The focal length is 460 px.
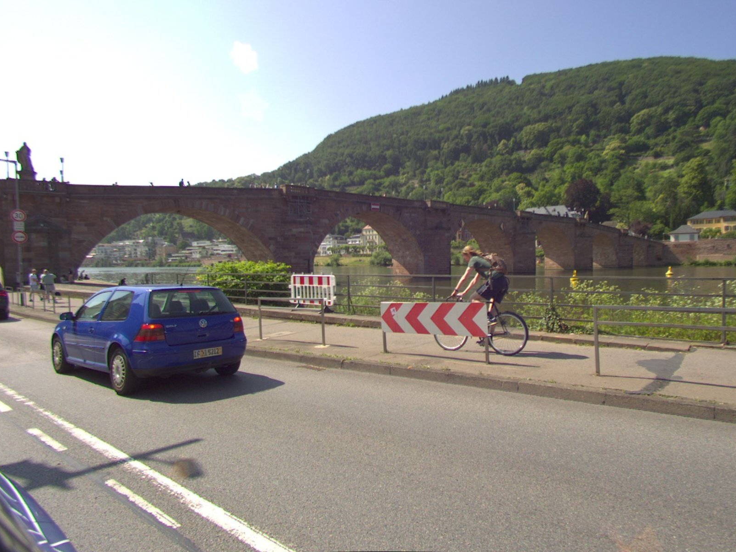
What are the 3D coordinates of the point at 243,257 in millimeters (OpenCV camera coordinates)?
(-17412, -2509, 65092)

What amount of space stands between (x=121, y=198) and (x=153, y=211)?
326cm

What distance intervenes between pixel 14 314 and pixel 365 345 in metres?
19.9

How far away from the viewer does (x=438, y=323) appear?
7.21 meters

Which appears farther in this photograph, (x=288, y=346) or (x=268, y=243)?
(x=268, y=243)

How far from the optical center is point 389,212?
72313 millimetres

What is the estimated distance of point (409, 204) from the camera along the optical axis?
75038mm

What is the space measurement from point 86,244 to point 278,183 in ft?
93.2

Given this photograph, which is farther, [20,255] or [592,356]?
[20,255]

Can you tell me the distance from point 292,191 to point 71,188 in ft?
78.8

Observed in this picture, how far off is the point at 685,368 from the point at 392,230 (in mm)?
71112

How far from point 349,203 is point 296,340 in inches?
2282

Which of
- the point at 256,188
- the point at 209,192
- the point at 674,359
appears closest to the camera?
the point at 674,359

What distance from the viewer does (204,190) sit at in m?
53.6

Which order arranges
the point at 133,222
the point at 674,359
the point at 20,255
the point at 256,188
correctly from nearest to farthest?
the point at 674,359, the point at 20,255, the point at 133,222, the point at 256,188

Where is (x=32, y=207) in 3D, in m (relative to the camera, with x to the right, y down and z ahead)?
(-30.96, -6.17, 43.67)

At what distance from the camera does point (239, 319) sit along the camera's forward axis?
6552 mm

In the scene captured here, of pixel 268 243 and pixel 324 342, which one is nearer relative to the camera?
pixel 324 342

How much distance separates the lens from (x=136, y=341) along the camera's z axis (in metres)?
5.78

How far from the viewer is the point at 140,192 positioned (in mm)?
49422

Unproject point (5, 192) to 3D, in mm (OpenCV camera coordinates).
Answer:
(-32544, -7282, 42644)

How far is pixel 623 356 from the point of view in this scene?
277 inches

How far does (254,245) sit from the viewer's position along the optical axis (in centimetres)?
5981
